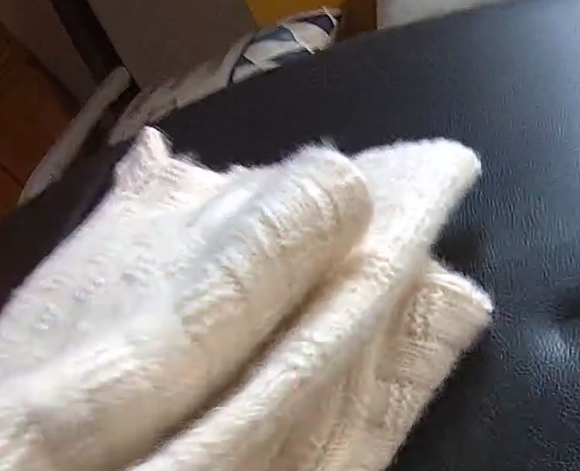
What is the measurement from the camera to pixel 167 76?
1260 mm

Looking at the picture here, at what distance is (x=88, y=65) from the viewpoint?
1.363 meters

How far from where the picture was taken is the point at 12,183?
5.077ft

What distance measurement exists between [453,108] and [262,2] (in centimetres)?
84.0

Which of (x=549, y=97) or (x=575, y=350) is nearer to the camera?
(x=575, y=350)

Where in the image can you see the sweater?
[165,356]

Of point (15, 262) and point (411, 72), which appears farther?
point (15, 262)

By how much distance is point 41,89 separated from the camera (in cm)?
168.2

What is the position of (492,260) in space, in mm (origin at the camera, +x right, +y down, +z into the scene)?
(93, 9, 239)

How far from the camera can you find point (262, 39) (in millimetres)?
999

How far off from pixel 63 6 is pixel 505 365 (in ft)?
4.755

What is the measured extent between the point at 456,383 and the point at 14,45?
1.875m

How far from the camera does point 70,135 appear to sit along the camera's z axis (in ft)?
3.870

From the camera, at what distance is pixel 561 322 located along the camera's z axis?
19.7cm

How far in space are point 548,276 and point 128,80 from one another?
128.6 cm

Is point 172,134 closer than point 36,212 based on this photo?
Yes

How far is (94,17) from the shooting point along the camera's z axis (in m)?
1.253

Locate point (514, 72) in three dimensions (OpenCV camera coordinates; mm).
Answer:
(148, -124, 346)
